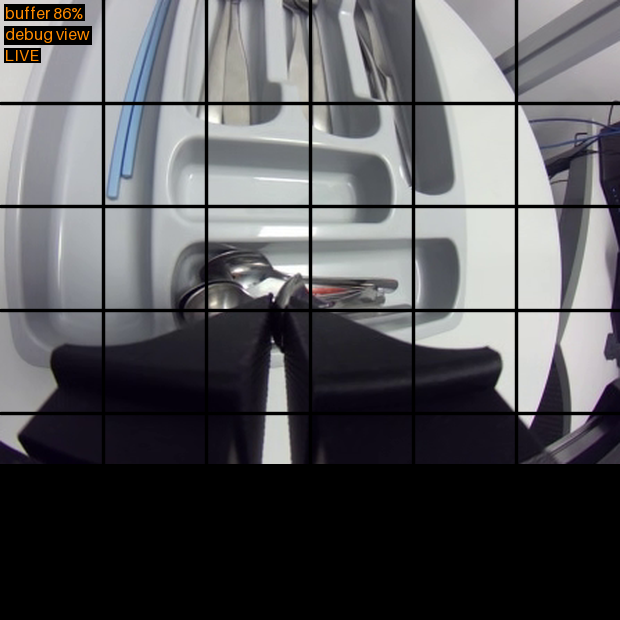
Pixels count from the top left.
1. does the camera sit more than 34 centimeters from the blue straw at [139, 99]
no
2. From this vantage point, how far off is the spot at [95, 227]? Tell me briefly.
Looks like 15.3 centimeters.
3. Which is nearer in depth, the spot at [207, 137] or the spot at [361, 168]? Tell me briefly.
The spot at [207, 137] sits closer.
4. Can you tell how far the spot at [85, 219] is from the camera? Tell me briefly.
I'd estimate 15.1 centimeters.
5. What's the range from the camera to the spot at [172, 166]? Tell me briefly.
The camera is 13.7 centimeters from the spot at [172, 166].
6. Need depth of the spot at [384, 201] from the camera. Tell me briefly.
Around 19.2 centimeters.
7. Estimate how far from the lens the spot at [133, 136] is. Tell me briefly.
Looks like 16.5 centimeters.
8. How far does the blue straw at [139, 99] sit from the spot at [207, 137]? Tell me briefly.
About 7.5 centimeters, straight-line.
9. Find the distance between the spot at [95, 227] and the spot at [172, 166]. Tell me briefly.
Around 6.9 centimeters, point to point.
